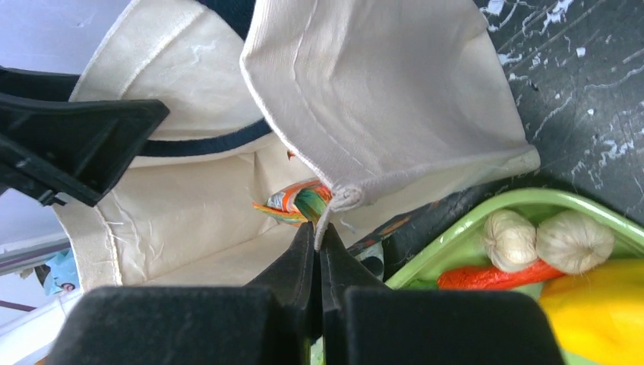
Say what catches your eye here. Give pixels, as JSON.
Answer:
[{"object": "canvas tote", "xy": [380, 99]}]

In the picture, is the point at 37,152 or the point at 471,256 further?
the point at 471,256

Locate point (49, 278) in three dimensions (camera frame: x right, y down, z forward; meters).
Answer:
(-0.587, 0.199, 0.700)

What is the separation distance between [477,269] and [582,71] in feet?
0.619

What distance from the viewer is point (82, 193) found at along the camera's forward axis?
20.5 cm

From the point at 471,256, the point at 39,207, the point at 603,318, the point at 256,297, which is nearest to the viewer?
the point at 256,297

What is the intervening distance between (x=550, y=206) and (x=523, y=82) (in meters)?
0.111

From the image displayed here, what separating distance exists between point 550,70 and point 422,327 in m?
0.322

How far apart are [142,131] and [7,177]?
0.250 ft

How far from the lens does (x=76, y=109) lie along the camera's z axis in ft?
0.628

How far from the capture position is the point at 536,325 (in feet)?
0.104

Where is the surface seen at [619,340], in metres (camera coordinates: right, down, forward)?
(0.202, 0.105, 0.222)

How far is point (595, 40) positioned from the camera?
255 millimetres

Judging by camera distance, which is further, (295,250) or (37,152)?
(37,152)

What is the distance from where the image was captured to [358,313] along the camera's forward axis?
1.28 inches

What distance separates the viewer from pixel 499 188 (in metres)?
0.310

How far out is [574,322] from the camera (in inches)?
9.53

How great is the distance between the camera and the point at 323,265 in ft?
0.308
